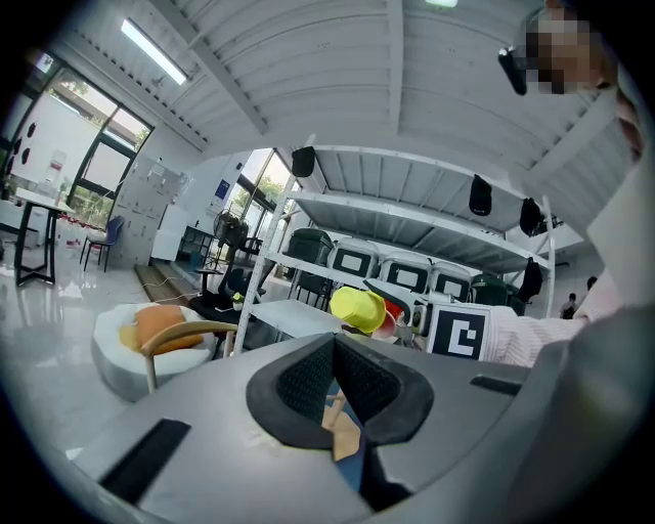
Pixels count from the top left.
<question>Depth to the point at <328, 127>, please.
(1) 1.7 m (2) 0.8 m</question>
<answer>(1)</answer>
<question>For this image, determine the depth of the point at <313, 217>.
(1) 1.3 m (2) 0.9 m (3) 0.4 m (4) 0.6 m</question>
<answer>(1)</answer>
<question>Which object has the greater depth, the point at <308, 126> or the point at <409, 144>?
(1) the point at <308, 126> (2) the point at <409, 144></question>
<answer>(1)</answer>
